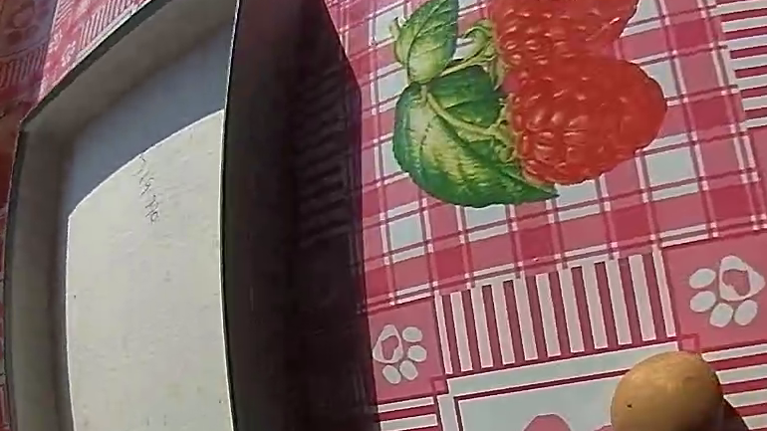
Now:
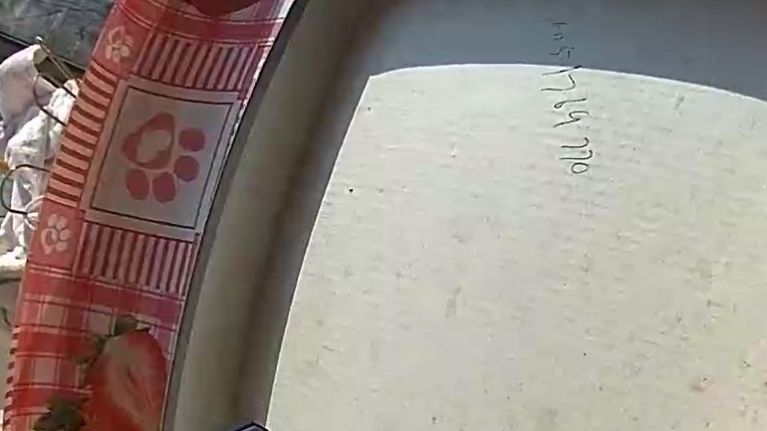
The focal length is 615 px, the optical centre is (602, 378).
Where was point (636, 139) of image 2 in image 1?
[176, 179]
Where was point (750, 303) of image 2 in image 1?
hidden
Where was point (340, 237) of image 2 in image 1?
[77, 330]
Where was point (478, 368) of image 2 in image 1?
[145, 375]
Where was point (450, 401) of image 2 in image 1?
[141, 405]
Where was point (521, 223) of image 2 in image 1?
[140, 269]
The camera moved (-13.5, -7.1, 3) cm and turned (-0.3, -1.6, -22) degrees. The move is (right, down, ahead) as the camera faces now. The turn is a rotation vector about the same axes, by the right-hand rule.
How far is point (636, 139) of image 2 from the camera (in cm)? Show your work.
Match in image 1: (176, 179)
Lens distortion: too large to triangulate
Depth ≈ 17.1 cm
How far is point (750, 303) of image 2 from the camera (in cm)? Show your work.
Match in image 1: hidden, so can't triangulate
Depth ≈ 16.2 cm
